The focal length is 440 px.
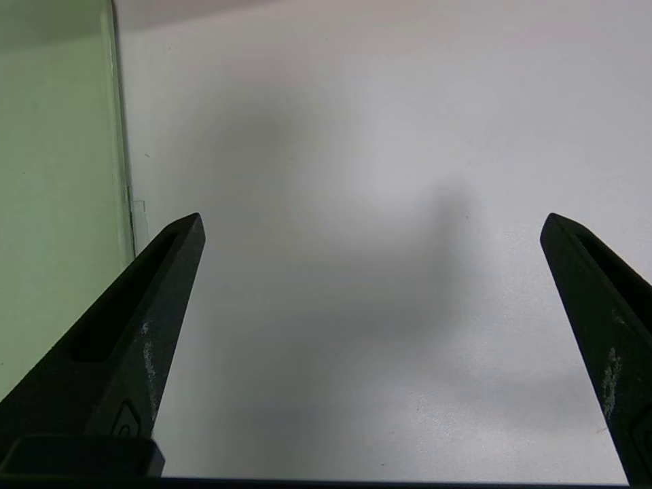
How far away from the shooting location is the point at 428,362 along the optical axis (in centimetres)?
18.8

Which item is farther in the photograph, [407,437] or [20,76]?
[20,76]

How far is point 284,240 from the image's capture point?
0.204 m

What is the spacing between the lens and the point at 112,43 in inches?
8.98

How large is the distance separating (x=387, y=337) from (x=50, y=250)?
16.8 cm

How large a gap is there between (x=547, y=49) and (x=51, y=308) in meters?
0.263

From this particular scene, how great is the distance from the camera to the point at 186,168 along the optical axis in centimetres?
21.5

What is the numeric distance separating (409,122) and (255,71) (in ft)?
0.262

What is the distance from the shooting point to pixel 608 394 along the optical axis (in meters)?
0.091

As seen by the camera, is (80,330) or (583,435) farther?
(583,435)

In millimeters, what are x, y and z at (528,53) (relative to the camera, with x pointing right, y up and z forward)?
(93, 88, 202)

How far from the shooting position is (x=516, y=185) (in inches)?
7.64

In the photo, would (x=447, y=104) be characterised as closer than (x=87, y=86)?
Yes

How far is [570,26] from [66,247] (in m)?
0.260

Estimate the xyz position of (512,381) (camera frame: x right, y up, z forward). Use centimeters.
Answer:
(7.8, -5.7, 18.2)

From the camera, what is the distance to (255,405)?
19.4 cm

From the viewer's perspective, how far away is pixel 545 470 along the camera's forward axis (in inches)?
6.93

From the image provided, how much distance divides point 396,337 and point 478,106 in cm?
11.1

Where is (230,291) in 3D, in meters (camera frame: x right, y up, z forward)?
(-0.044, -0.022, 0.203)

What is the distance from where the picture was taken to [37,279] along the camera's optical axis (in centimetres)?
21.6

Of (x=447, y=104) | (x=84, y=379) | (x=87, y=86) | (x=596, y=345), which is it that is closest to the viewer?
(x=84, y=379)

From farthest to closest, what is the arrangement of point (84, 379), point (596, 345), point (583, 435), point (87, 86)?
1. point (87, 86)
2. point (583, 435)
3. point (596, 345)
4. point (84, 379)

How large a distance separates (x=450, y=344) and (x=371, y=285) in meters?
0.042
